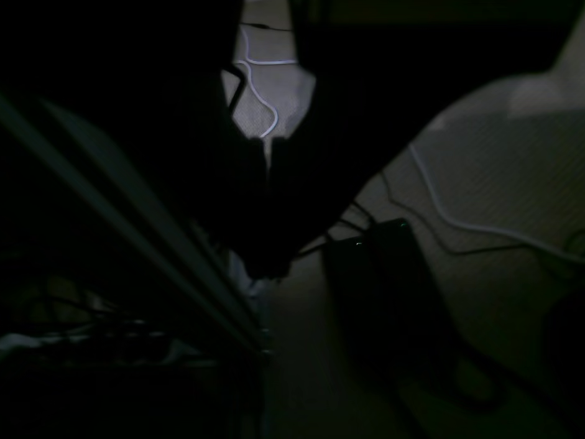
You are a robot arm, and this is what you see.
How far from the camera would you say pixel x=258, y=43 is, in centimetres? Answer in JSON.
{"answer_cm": 100.1}

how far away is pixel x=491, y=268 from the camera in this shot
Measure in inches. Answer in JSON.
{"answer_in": 25.5}

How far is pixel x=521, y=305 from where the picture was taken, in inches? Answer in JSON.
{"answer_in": 24.1}

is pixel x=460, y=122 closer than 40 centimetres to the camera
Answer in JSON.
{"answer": false}

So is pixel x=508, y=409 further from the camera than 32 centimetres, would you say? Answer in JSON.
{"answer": true}

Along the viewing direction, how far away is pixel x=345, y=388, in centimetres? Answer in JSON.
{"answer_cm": 59.2}

